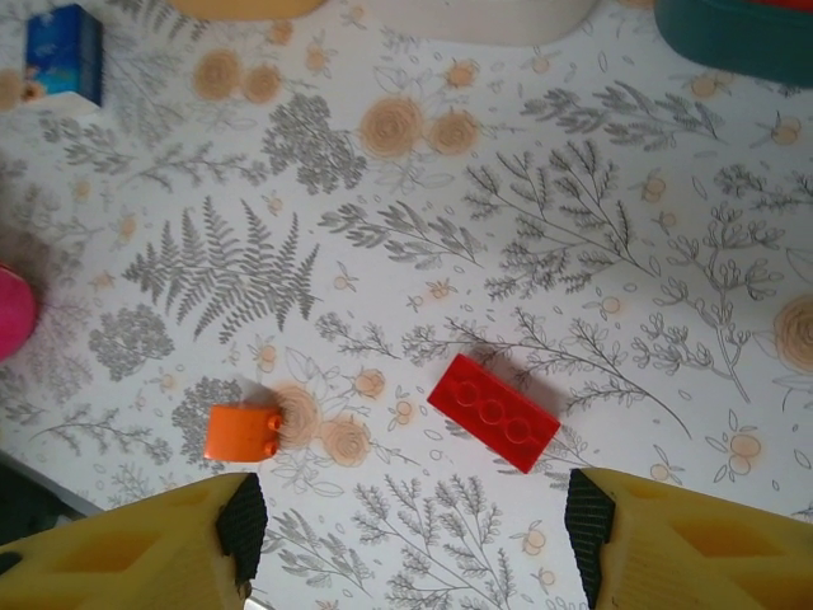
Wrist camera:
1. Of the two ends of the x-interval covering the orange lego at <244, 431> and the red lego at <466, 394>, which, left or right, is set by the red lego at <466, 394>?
right
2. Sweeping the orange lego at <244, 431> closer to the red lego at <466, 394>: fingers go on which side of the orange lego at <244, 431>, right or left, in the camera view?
left
